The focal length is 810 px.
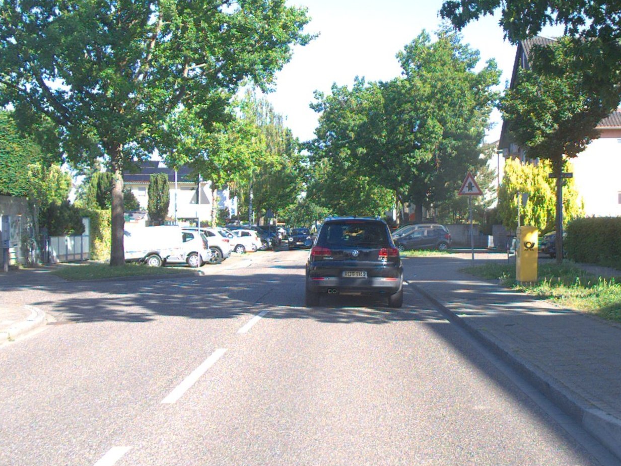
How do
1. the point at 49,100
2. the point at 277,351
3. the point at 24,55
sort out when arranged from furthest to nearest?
the point at 49,100 → the point at 24,55 → the point at 277,351

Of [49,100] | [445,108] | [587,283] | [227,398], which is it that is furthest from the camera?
[445,108]

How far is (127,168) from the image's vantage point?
108ft

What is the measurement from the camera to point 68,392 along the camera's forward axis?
24.4 feet

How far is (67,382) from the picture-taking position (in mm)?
7912

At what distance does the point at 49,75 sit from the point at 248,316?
583 inches

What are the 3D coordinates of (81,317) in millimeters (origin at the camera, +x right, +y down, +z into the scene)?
(-3936, 1389, 14218)

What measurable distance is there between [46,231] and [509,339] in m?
25.0

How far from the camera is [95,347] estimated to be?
1038cm

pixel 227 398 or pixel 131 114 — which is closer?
pixel 227 398

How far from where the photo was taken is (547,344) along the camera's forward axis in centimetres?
941

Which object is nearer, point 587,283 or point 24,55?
point 587,283

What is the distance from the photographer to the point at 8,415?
6.59 metres

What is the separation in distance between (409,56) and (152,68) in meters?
33.1

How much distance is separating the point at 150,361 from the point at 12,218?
19.5m

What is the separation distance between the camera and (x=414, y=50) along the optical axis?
55722 mm

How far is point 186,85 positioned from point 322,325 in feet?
52.2

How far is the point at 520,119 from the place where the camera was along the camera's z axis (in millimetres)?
23875

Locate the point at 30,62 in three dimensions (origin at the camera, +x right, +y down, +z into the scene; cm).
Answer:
(-802, -469, 2363)

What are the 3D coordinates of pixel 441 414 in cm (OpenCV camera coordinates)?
(105, 139, 650)

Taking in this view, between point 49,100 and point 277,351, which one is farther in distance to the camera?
point 49,100

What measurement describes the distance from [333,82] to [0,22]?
33.2 m

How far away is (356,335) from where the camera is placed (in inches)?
436
